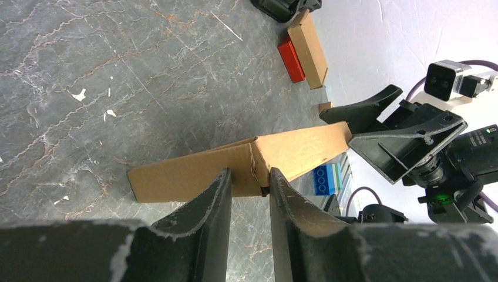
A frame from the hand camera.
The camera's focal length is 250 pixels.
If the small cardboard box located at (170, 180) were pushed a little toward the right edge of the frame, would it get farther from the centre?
no
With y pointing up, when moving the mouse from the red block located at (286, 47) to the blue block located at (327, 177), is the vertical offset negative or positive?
negative
